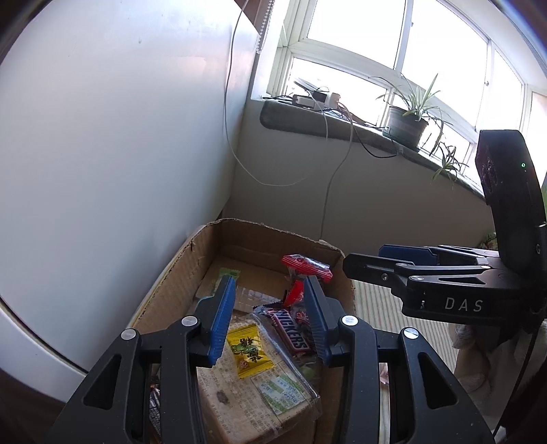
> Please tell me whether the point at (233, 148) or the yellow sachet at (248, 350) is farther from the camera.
The point at (233, 148).
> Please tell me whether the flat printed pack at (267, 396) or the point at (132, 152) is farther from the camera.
The point at (132, 152).
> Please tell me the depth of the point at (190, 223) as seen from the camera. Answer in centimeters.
36.9 centimeters.
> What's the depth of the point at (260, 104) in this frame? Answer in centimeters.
50.5 centimeters.
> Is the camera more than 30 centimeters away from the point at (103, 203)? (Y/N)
N.
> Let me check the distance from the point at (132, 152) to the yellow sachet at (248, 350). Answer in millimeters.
198 millimeters.
